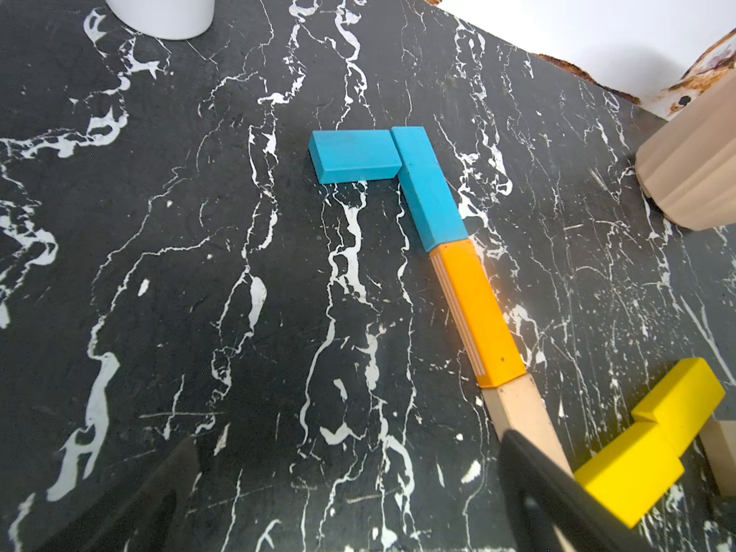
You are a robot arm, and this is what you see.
Judging by the image, how wide do you think the teal head plank at (353,155) is, in centimeters? No need to be exact. Format: JSON
Answer:
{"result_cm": 3}
how long is the teal head plank at (353,155)
Measure in centimeters. No need to be exact. Format: JSON
Answer:
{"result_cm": 6}
